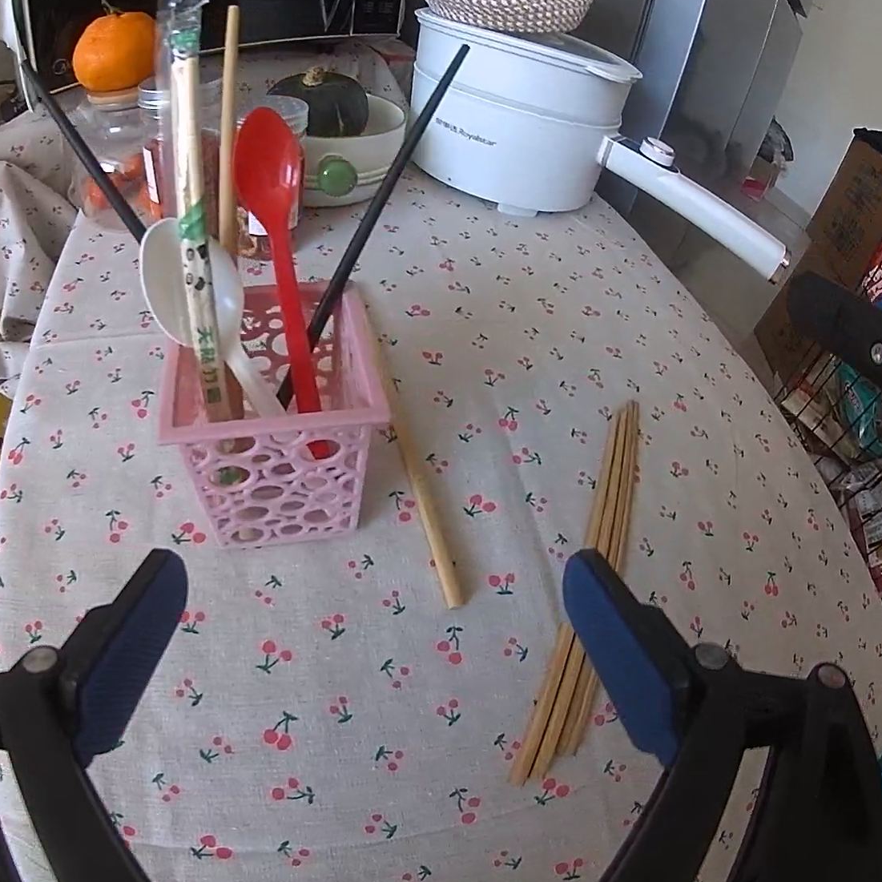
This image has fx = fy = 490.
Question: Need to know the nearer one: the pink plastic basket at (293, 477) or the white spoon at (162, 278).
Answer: The white spoon.

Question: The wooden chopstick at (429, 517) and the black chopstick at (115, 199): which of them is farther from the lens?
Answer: The wooden chopstick.

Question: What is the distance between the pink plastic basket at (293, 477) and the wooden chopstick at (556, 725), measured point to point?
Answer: 0.163m.

